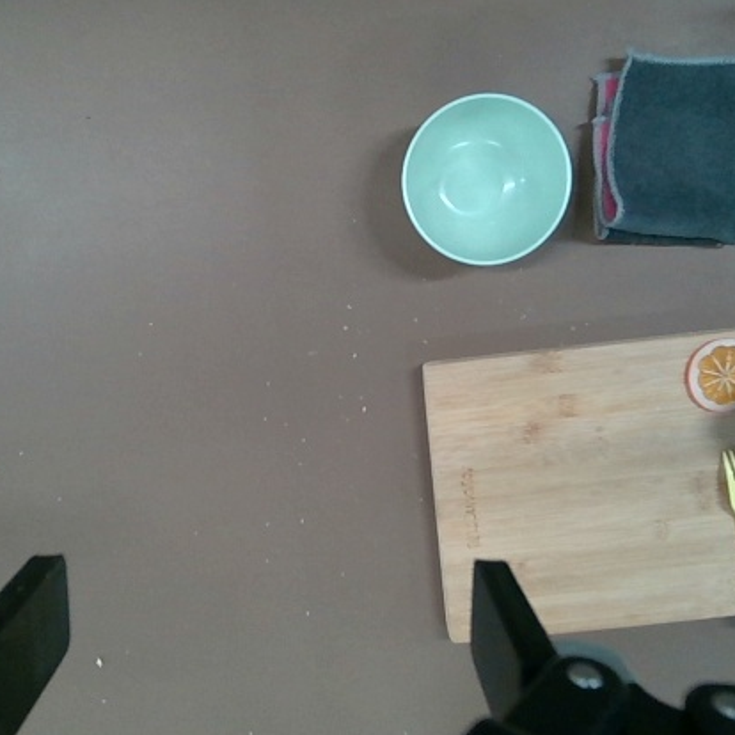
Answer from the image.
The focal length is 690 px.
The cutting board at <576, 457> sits 44 centimetres from the gripper's fingertips.
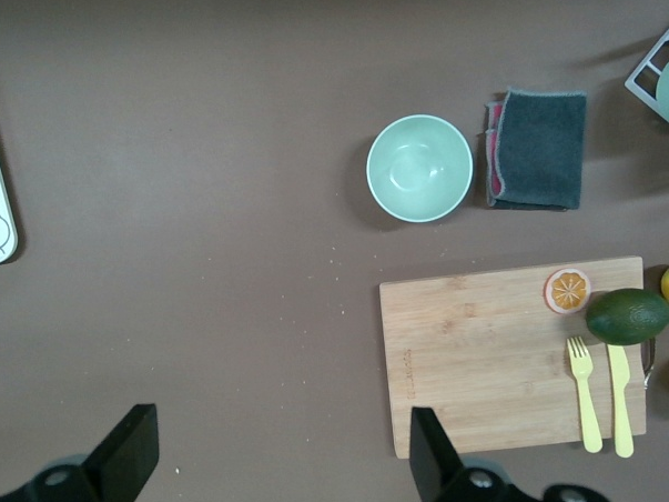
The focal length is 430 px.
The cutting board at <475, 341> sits 44 centimetres from the gripper's fingertips.
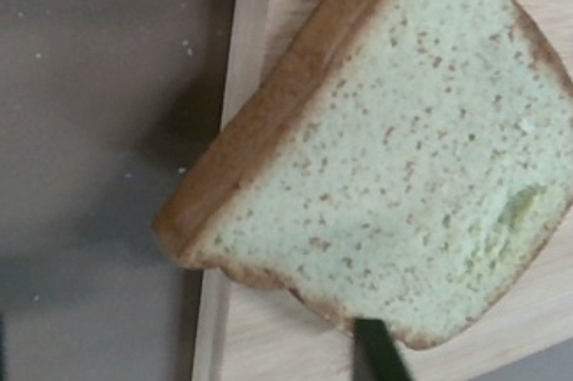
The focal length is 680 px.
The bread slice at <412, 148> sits 8 centimetres from the gripper's fingertips.
